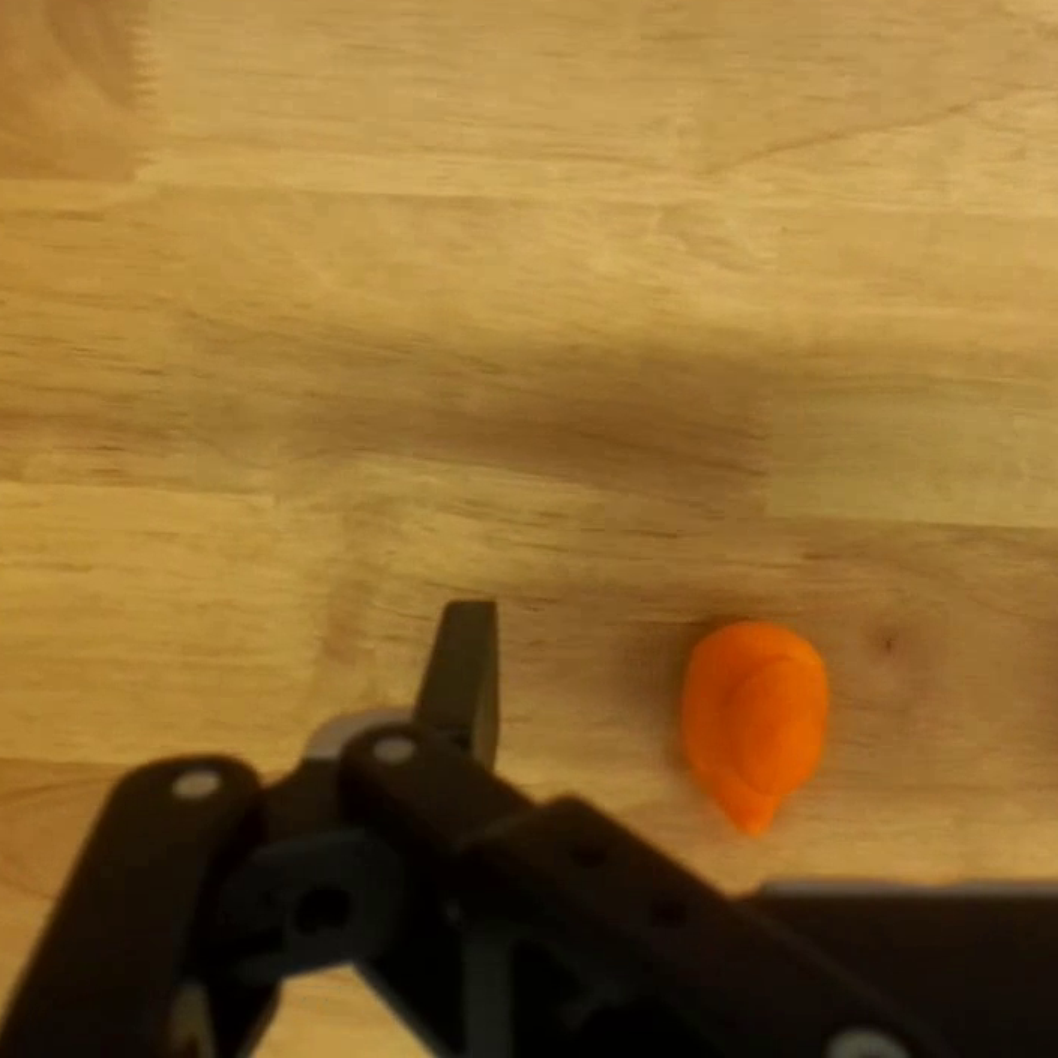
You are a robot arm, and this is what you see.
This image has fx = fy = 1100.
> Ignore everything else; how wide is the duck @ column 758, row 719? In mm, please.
About 37 millimeters
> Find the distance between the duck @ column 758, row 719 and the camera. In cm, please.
About 27 centimeters
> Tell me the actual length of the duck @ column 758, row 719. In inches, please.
About 2 inches
